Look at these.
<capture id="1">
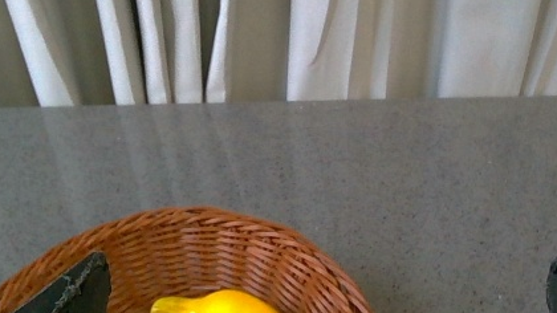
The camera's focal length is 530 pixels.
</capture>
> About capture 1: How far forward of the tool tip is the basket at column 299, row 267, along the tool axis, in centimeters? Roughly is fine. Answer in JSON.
{"answer_cm": 18}
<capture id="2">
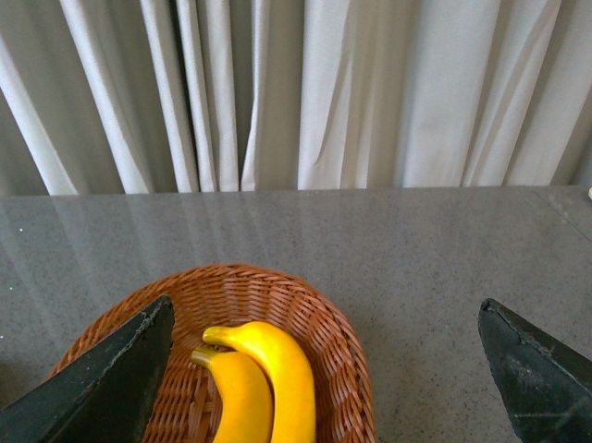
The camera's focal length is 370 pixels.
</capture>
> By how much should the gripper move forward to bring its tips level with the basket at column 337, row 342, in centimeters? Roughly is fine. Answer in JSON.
{"answer_cm": 14}
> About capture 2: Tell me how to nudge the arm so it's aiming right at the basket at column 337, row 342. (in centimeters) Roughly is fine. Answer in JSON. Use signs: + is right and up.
{"right_cm": 3, "up_cm": -16}
